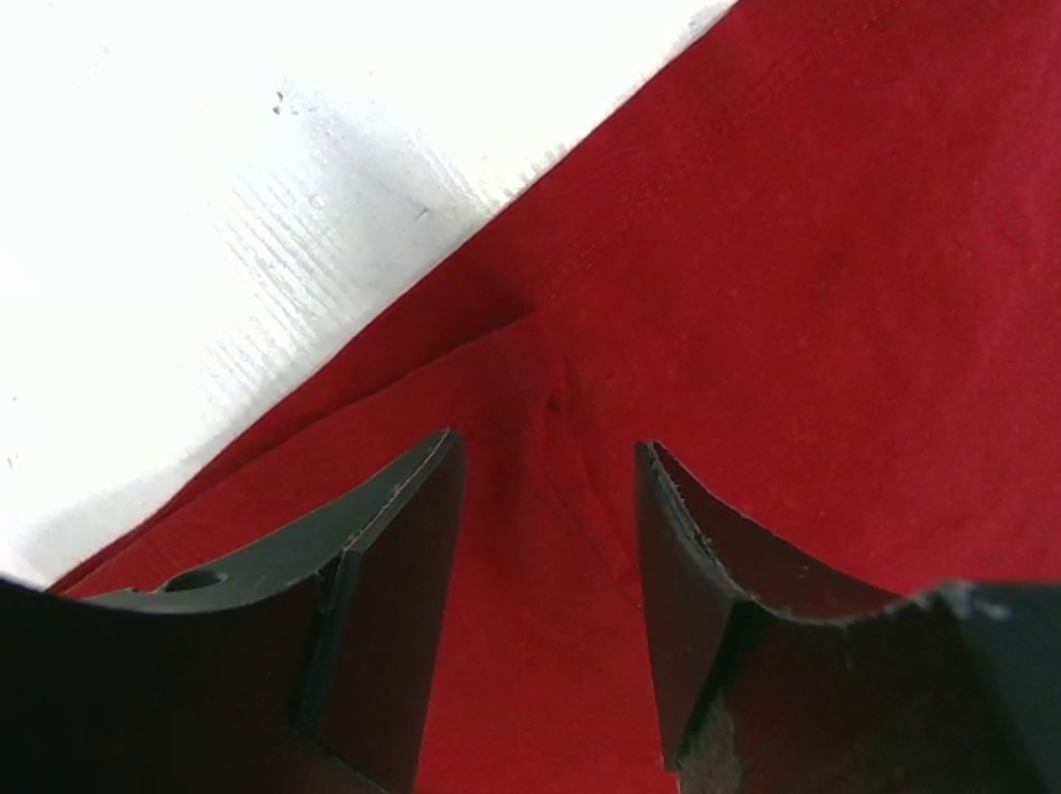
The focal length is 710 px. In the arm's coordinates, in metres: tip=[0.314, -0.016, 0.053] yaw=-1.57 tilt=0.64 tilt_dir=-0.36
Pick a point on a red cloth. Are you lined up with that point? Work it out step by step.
Red cloth: at (836, 265)
Where the gripper would land if it went straight down: (520, 408)
Error right in the picture ≈ 0.087 m
Error up in the picture ≈ 0.033 m
Picture right, in the arm's axes = (cos(yaw), sin(yaw)) = (cos(-1.57), sin(-1.57)) = (0.001, -1.000)
Picture up, in the arm's axes = (-sin(yaw), cos(yaw)) = (1.000, 0.001)
Move = error right × picture right + error up × picture up = 0.087 × (0.001, -1.000) + 0.033 × (1.000, 0.001) = (0.033, -0.087) m
New position = tip + move = (0.314, -0.016) + (0.033, -0.087) = (0.347, -0.103) m
Length of the move = √(0.033² + (-0.087)²) = 0.093 m
Lined up (within 0.02 m)? 0.093 ≥ 0.02, so no
